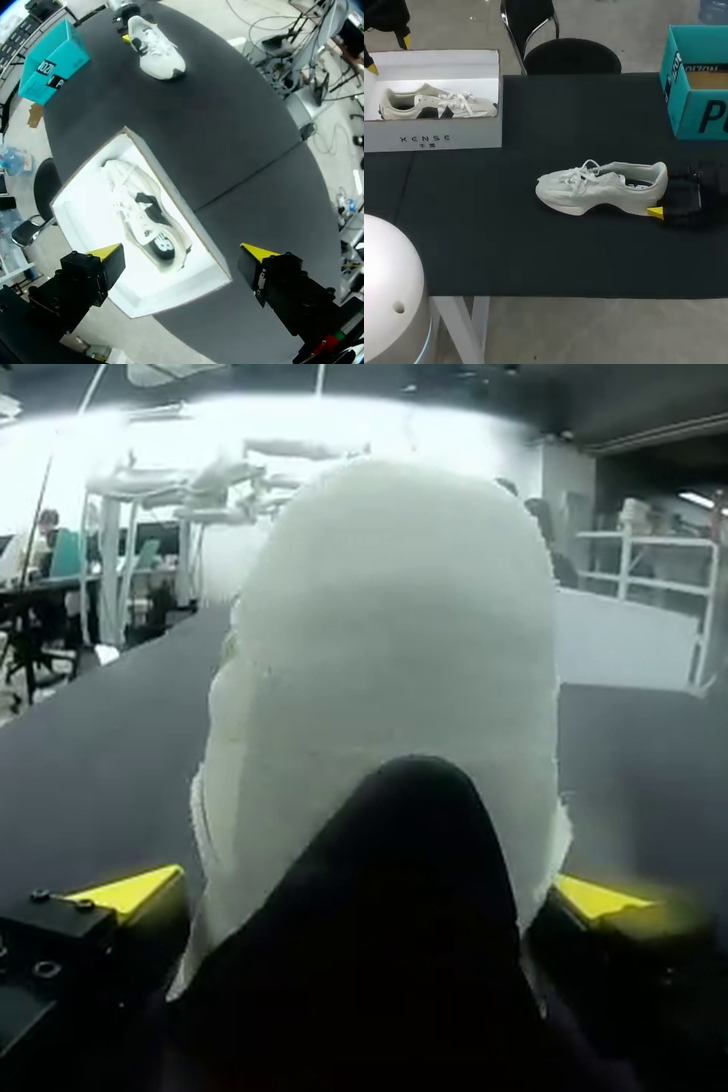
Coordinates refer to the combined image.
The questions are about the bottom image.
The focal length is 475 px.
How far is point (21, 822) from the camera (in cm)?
15.7
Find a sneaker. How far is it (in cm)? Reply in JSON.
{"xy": [382, 750], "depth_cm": 7.3}
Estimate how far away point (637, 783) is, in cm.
24.1
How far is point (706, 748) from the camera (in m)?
0.311
